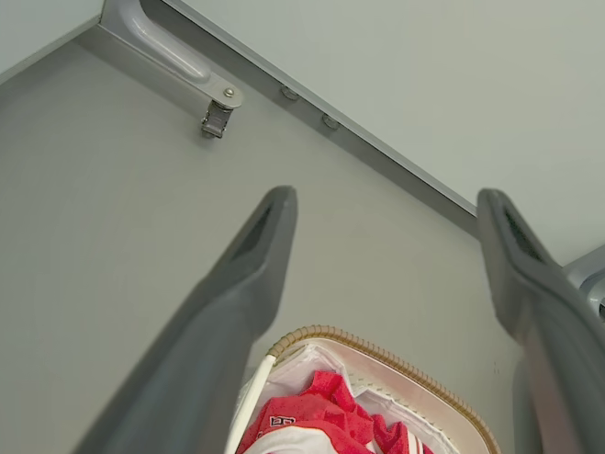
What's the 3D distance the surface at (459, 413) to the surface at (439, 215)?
0.463 m

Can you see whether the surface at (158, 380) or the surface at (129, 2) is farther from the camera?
the surface at (129, 2)

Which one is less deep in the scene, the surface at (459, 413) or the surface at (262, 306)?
the surface at (262, 306)

